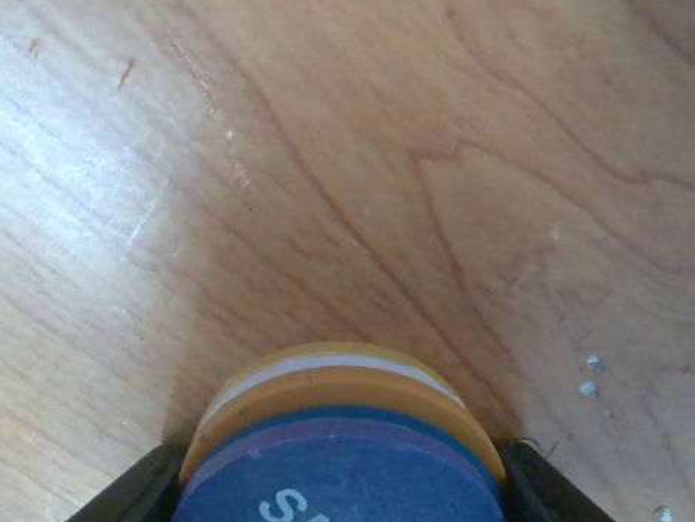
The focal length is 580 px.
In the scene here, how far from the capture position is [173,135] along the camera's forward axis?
73 mm

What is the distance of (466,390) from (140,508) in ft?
0.163

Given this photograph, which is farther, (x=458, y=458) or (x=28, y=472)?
(x=28, y=472)

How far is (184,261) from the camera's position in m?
0.080

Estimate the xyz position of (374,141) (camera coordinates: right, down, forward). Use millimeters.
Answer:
(3, -15, 74)

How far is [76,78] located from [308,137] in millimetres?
30

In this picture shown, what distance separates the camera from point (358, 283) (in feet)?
0.269

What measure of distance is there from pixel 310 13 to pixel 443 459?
56 mm

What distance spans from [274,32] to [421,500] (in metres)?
0.060

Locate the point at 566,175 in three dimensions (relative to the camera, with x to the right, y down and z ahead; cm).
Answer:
(2.9, -1.1, 7.7)

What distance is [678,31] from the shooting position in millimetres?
70

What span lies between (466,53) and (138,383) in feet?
0.219

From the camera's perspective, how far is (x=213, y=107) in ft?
0.237

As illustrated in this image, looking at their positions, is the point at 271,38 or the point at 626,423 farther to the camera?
the point at 626,423

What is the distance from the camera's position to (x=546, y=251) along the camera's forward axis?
0.265 ft

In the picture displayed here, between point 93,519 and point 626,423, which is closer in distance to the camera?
point 93,519

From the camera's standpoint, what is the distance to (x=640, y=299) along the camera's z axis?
0.084 m

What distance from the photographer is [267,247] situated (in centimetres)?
8.0

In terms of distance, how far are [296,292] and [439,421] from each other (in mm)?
26

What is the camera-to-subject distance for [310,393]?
3.01 inches

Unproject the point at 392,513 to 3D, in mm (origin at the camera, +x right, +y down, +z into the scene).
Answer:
(6, 32, 72)
